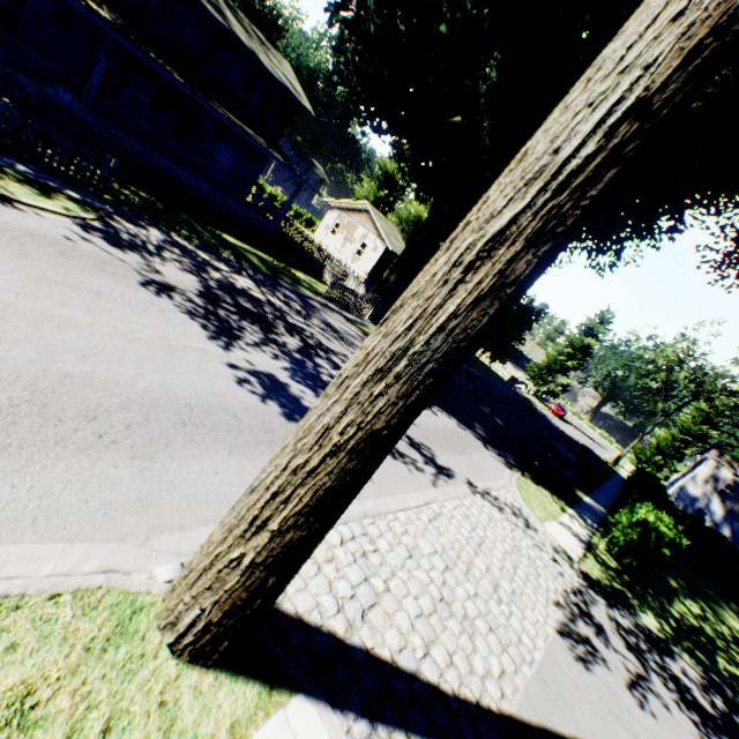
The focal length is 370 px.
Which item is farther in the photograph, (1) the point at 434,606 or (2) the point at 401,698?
(1) the point at 434,606

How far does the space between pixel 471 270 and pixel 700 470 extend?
159 feet

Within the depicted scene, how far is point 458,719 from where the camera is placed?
4559 millimetres

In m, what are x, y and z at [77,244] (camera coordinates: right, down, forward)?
(-6.65, -2.86, 8.42)

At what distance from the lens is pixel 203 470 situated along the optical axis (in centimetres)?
530

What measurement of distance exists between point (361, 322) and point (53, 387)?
1668cm

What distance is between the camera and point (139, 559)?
3818 millimetres

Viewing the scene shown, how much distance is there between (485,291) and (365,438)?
130 cm

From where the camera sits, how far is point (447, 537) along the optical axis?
25.5 feet

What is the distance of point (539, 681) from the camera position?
603 cm

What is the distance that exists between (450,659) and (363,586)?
159cm

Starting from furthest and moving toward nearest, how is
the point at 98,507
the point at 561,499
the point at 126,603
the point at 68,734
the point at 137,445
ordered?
the point at 561,499
the point at 137,445
the point at 98,507
the point at 126,603
the point at 68,734

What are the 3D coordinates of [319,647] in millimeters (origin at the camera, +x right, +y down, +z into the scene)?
(-569, 3147, 4188)

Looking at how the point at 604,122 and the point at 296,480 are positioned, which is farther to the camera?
the point at 296,480

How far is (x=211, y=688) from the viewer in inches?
128

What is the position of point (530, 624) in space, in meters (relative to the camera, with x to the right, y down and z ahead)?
(3.12, 4.94, 7.16)

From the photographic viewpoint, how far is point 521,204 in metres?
2.28

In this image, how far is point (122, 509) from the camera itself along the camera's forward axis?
163 inches

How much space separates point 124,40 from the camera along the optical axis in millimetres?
14523

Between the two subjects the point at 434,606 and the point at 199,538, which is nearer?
the point at 199,538

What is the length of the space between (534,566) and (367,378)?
30.2ft

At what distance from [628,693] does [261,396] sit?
31.1 feet

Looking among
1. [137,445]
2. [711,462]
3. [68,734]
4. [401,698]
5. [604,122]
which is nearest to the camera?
[604,122]
